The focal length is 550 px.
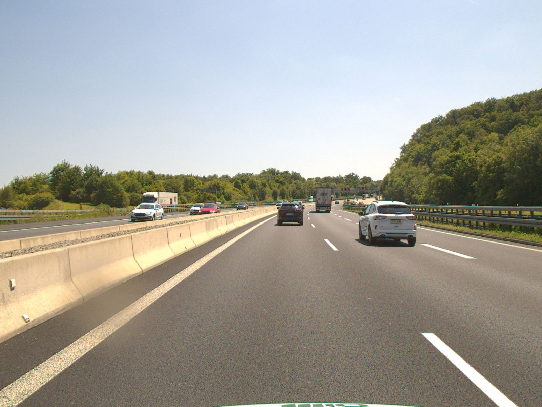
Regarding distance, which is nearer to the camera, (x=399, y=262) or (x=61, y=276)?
(x=61, y=276)

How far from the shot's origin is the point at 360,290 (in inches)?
383

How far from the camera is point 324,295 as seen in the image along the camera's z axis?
9224mm

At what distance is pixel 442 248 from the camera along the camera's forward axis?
761 inches

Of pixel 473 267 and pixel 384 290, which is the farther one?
pixel 473 267

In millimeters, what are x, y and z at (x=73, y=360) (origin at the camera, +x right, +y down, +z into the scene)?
(-1899, 1435, 5353)

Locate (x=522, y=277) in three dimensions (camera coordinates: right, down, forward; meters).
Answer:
(5.48, 1.55, 11.69)

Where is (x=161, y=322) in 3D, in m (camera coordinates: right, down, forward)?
(-1.41, 1.46, 7.13)

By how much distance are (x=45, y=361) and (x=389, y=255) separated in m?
12.5

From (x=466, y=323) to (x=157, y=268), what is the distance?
25.5 ft

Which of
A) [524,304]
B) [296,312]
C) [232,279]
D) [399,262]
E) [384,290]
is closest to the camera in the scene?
[296,312]

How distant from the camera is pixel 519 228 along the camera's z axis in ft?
88.7

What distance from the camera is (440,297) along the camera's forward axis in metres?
9.08

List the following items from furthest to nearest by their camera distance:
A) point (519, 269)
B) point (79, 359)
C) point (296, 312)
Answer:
point (519, 269) → point (296, 312) → point (79, 359)

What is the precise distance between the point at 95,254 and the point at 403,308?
5260 mm

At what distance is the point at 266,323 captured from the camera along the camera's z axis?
7101mm

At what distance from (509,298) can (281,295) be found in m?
3.85

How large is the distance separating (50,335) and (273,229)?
84.0 ft

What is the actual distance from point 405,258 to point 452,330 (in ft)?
30.3

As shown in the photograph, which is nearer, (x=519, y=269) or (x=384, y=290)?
(x=384, y=290)

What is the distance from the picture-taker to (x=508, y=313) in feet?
25.5

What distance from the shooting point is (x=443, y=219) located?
42054mm

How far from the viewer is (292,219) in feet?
123
